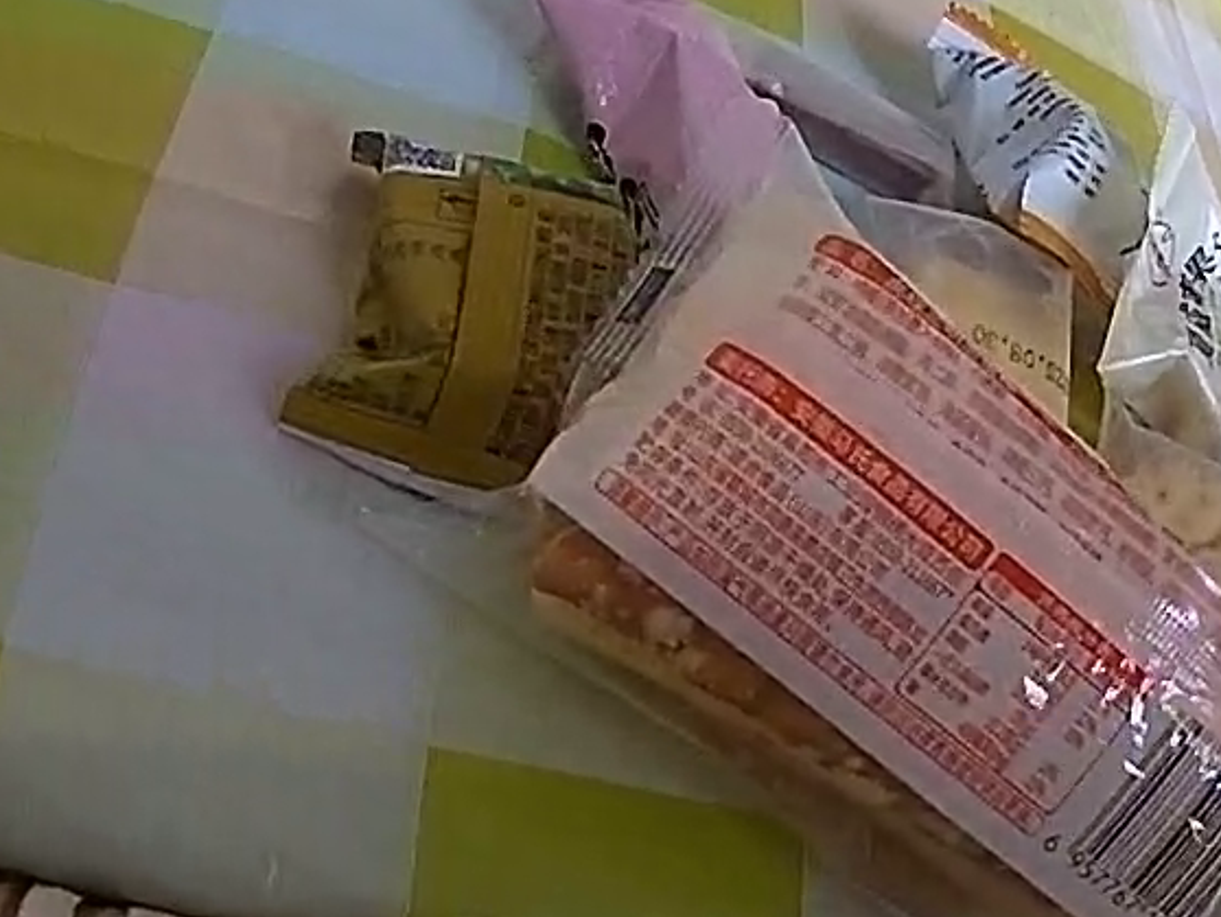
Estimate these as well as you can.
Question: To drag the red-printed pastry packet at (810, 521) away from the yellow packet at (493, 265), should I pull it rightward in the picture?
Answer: Yes.

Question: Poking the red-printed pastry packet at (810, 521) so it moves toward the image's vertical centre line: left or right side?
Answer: Right.

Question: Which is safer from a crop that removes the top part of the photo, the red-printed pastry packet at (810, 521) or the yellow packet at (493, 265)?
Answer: The red-printed pastry packet.

